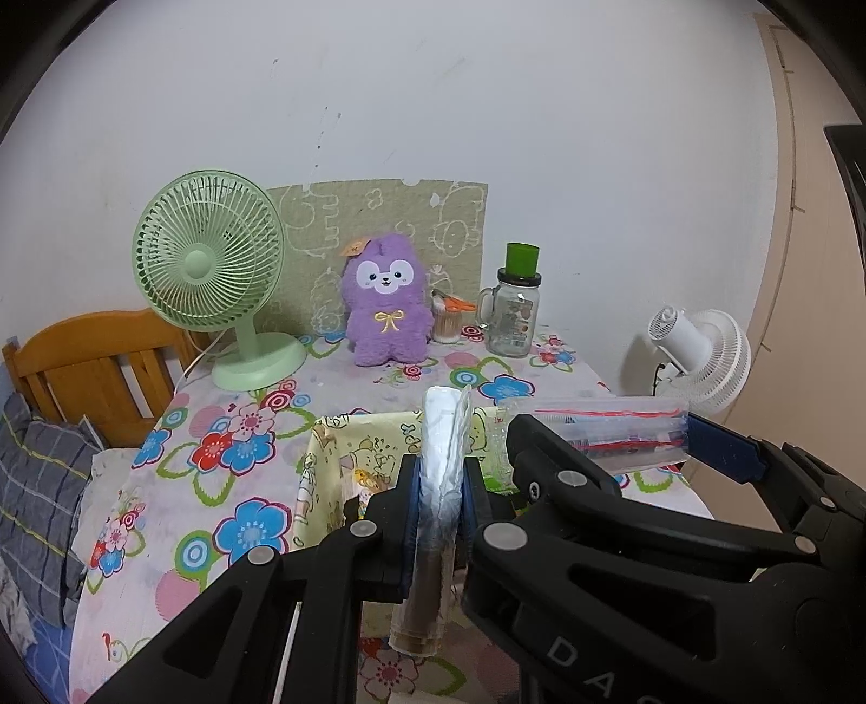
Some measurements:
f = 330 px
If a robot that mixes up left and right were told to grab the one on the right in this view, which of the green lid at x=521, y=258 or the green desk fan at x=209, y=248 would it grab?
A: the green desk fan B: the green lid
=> A
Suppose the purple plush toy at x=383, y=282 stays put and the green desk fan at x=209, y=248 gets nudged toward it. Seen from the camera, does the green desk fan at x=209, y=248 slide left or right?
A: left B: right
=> B
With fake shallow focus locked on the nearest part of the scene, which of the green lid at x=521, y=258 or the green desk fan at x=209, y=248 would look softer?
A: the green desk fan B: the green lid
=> B
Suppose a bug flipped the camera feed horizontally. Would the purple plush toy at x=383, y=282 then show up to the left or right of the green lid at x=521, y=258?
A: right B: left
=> A
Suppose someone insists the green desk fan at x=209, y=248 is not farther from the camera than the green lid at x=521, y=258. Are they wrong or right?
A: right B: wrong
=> A
